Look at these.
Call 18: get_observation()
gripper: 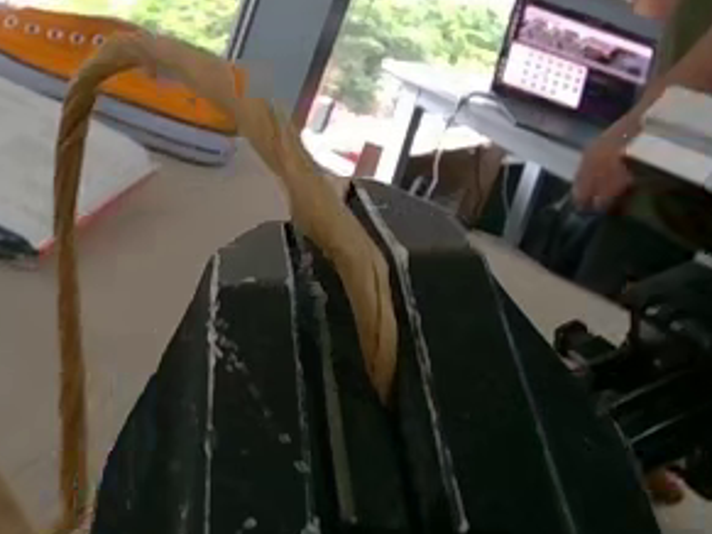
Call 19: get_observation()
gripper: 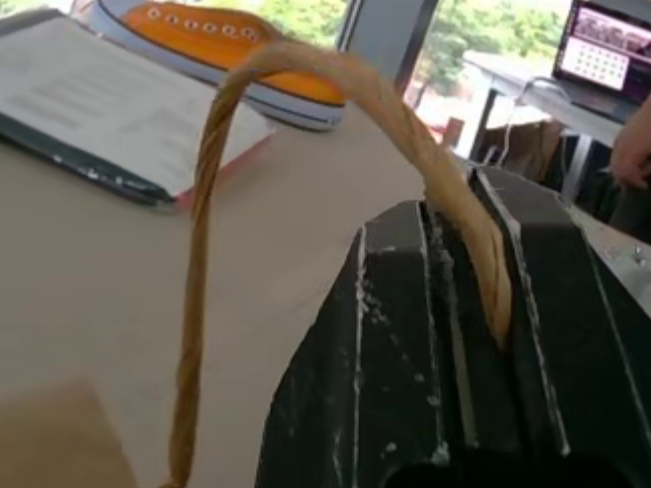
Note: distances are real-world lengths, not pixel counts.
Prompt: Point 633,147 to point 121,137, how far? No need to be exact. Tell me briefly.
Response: Best guess: 776 millimeters.

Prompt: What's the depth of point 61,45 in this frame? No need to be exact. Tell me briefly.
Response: It's about 622 millimeters away.

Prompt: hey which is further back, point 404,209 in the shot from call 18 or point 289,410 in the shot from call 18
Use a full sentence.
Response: The more distant is point 404,209 in the shot from call 18.

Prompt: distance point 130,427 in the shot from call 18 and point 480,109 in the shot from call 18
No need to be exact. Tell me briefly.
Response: They're about 1652 millimeters apart.

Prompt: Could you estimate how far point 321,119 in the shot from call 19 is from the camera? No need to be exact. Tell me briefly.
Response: 720 millimeters.

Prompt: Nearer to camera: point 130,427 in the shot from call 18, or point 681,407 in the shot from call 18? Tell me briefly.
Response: That would be point 130,427 in the shot from call 18.

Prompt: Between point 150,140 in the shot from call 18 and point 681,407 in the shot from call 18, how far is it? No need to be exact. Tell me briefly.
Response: About 505 millimeters, straight-line.

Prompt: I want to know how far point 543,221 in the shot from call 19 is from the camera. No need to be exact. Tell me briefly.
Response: I'd say 75 millimeters.

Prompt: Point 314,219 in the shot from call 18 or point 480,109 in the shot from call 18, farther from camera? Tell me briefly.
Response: Farther: point 480,109 in the shot from call 18

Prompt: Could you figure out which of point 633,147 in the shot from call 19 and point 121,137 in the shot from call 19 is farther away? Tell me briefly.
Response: Point 633,147 in the shot from call 19 is more distant.

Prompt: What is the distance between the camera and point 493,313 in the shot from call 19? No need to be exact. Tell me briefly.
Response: Around 67 millimeters.

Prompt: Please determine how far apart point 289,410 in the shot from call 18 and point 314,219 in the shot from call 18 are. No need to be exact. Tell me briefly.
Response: They're about 19 millimeters apart.

